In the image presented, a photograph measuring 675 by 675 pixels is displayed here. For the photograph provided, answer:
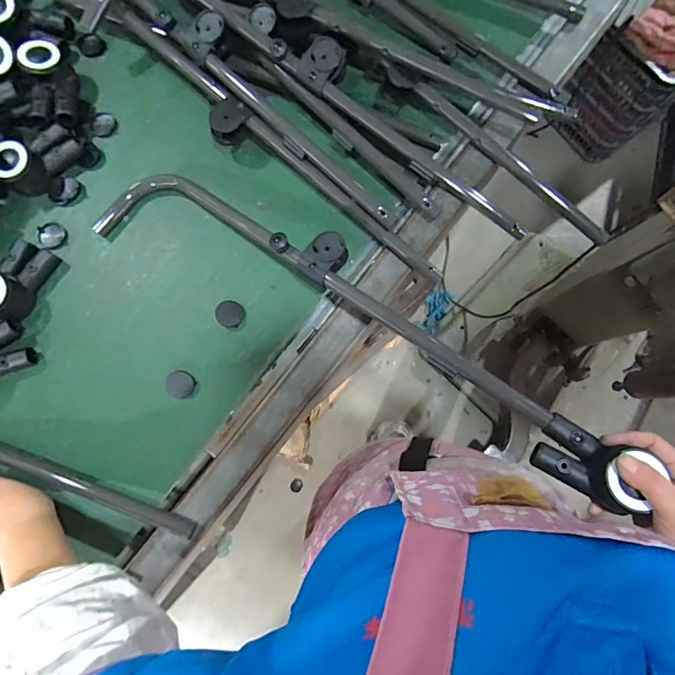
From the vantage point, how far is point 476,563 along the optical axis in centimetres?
22.1

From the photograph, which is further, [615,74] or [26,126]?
[615,74]

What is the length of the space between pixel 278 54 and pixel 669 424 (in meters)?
1.536

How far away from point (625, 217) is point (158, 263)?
5.742 feet

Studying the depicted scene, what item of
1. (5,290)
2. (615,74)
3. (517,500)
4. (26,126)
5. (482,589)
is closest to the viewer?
(482,589)

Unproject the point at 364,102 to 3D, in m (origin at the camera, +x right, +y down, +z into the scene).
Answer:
(0.041, -0.341, 0.626)

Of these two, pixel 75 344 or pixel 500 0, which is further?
pixel 500 0

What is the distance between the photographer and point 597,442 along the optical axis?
0.387 m

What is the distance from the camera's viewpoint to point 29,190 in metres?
0.612

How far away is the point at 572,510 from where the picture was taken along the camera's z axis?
43.3cm

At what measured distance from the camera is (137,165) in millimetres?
615

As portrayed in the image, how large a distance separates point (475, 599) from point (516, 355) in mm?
1177

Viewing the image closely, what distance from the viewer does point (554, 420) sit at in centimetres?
40.6

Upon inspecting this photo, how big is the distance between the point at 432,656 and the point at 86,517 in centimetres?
49.1

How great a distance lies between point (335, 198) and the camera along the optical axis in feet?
1.875

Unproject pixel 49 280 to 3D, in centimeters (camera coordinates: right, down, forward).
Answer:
(-37.5, -7.5, 58.5)

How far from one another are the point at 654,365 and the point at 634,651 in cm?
41.6

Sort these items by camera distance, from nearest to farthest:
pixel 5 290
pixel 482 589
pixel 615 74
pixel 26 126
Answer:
pixel 482 589, pixel 5 290, pixel 26 126, pixel 615 74

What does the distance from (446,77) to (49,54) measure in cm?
53.4

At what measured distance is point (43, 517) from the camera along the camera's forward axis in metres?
0.464

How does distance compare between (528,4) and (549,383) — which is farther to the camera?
(549,383)

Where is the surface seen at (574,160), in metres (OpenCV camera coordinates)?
(0.893, -0.663, 1.584)

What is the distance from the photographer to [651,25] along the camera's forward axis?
1061 mm
